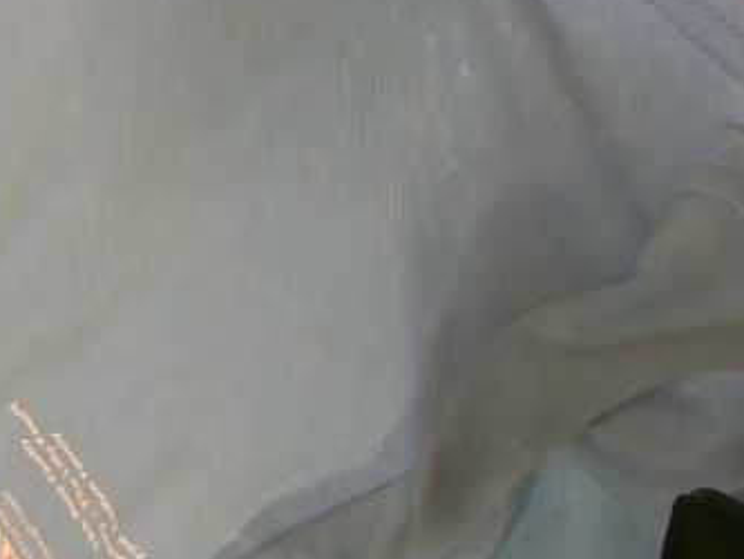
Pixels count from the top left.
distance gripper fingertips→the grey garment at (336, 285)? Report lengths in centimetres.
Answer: 11.0 centimeters
